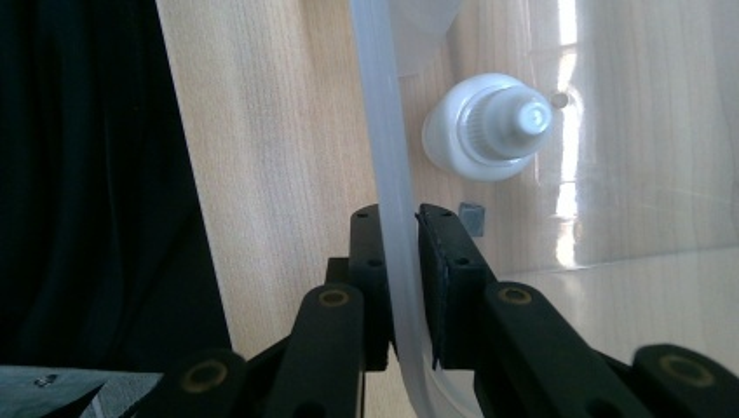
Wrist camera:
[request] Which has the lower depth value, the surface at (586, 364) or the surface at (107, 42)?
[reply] Going with the surface at (586, 364).
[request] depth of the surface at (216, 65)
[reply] 0.157 metres, roughly.
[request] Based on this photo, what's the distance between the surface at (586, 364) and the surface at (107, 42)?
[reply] approx 0.212 metres
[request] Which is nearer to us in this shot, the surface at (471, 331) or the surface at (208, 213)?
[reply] The surface at (471, 331) is closest.
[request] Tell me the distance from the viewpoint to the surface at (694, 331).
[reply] Around 0.171 metres.
